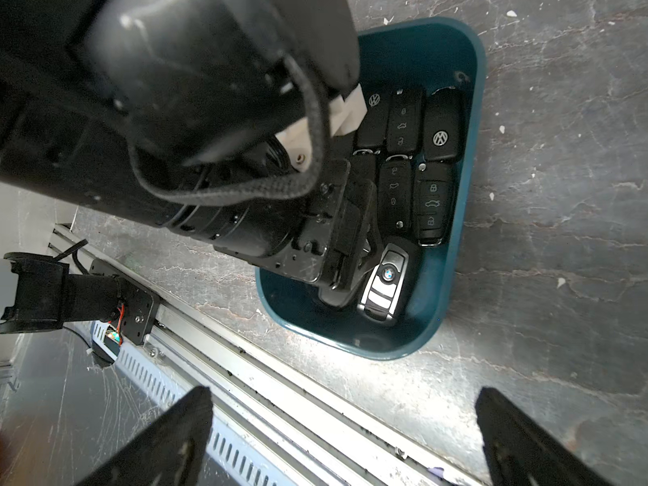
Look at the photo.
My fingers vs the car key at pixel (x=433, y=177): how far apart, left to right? right: 72 mm
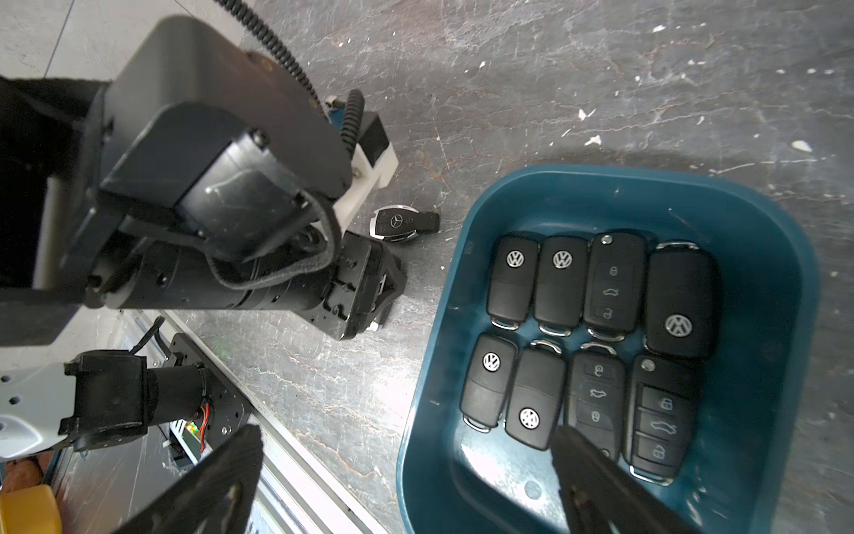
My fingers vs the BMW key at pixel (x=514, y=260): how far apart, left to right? right: 79 mm
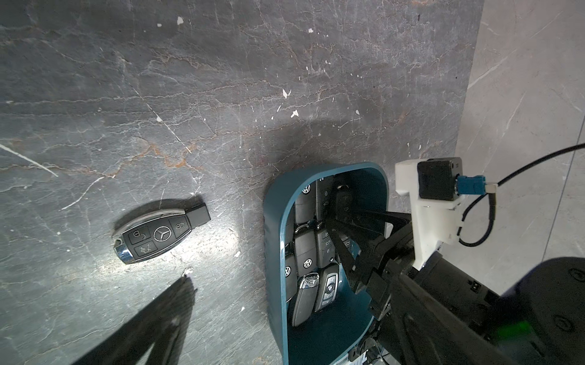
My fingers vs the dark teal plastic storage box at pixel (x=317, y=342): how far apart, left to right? right: 36 mm
